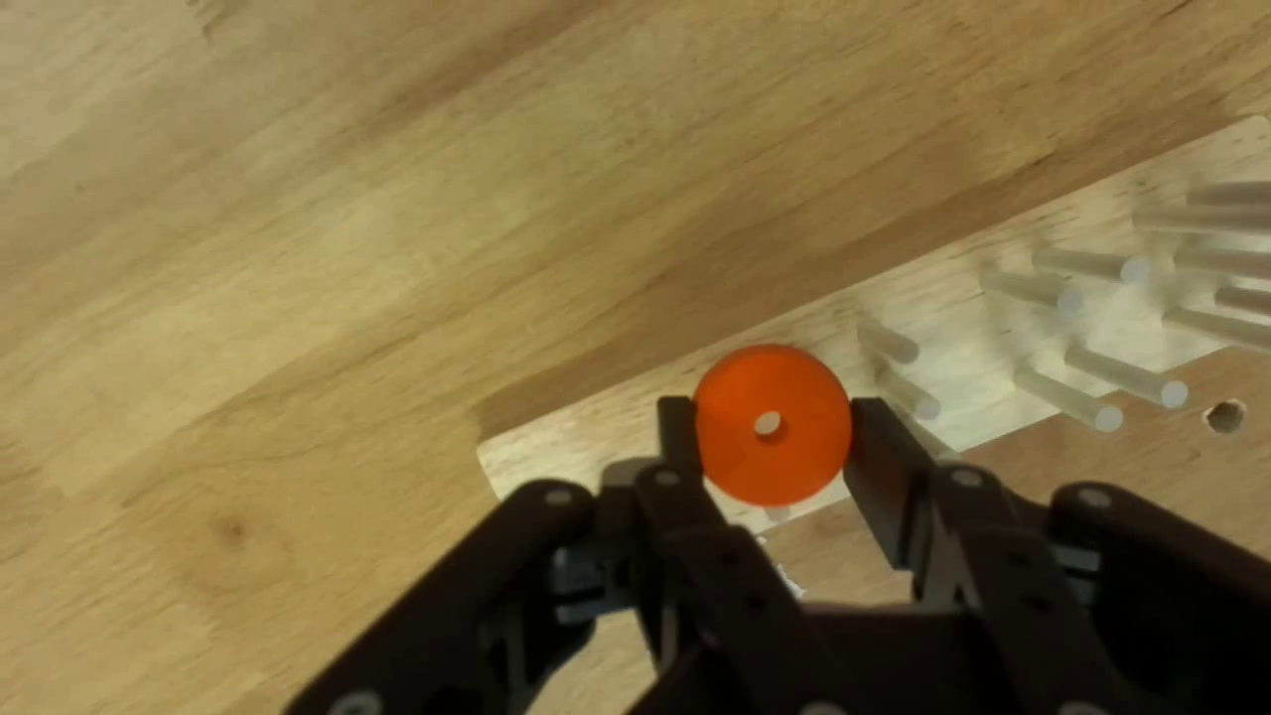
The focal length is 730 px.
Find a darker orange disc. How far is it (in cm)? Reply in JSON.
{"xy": [770, 465], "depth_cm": 16.4}
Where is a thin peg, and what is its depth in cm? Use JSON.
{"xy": [1044, 291], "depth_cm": 16.4}
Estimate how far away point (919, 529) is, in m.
0.129
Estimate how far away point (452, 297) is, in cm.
19.6
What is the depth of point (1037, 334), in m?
0.191
